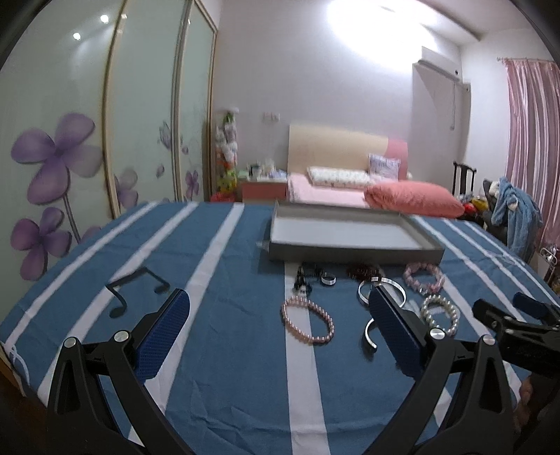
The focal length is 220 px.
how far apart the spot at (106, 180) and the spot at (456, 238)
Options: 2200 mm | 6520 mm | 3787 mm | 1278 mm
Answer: 1278 mm
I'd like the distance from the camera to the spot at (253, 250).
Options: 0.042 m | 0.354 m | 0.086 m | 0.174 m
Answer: 0.354 m
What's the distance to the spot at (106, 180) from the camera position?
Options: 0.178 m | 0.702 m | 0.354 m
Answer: 0.702 m
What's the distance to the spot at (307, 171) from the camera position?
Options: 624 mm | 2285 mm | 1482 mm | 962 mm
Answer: 2285 mm
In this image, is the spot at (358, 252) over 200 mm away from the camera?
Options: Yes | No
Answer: Yes
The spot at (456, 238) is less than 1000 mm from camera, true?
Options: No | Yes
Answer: Yes
